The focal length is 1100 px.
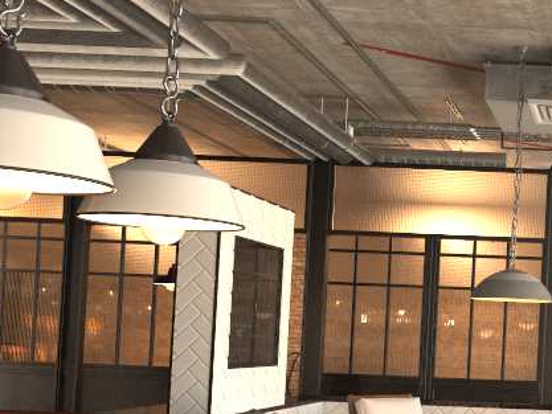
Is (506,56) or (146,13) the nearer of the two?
(146,13)

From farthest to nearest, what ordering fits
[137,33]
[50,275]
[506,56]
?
[50,275]
[506,56]
[137,33]

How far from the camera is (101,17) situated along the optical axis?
568cm

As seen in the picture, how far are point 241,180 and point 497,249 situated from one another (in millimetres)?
2294

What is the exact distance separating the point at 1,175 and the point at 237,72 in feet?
14.5

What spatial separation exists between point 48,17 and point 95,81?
4.68 feet

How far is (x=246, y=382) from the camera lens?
6.87 m

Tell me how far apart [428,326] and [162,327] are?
2.43 metres

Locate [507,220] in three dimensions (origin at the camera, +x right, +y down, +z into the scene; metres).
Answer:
(1.84, 0.09, 8.97)

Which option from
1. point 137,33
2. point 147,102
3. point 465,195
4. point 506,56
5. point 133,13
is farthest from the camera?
point 147,102

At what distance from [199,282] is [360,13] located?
173 centimetres

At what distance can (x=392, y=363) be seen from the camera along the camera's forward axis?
10.2 metres

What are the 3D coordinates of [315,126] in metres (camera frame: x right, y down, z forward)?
(0.28, -0.54, 7.81)

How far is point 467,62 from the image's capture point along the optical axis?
7.24 meters

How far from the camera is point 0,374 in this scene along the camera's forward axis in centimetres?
1122

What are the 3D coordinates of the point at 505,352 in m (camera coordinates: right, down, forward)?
(2.00, 1.30, 9.86)

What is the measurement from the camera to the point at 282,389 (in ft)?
24.7

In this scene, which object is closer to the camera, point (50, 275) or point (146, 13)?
point (146, 13)

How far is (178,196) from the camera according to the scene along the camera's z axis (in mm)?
2600

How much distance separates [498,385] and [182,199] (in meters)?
7.71

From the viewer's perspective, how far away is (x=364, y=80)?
8059mm

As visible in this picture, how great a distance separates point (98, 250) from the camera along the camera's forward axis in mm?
11099

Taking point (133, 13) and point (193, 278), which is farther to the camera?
point (193, 278)
